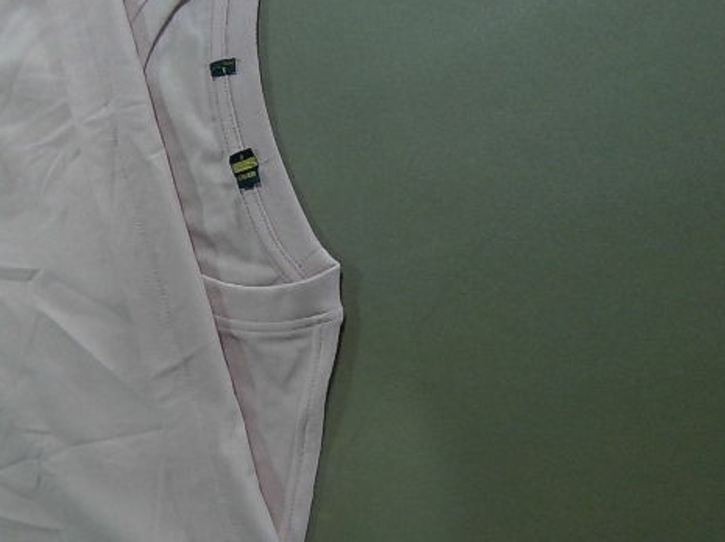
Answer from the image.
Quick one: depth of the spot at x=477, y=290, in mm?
301mm.
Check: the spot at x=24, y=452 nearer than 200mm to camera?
No.
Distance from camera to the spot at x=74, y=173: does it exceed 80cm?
No.
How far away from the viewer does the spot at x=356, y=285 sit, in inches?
12.4in.
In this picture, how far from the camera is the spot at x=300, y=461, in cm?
31.5cm.
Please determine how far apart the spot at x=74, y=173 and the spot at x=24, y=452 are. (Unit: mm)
139mm.
